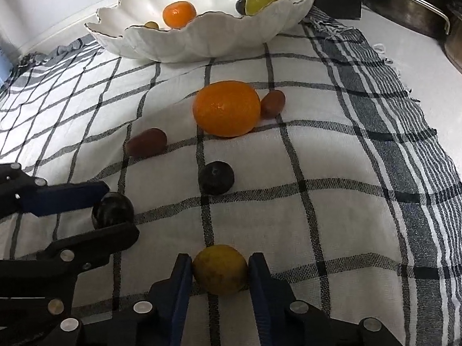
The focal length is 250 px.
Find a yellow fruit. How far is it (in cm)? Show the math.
Location: (219, 269)
Edge pixels: (215, 244), (224, 295)
Apparent size = √((224 - 215)² + (295 - 244)²) = 52 px
Real size ≈ 2.5 cm
Depth = focal length · real size / apparent size = 250 · 2.5 / 52 = 12.0 cm
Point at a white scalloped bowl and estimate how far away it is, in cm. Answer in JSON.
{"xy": [217, 32], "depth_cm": 17.4}
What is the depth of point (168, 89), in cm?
21.8
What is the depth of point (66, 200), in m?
0.132
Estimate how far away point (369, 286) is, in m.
0.112
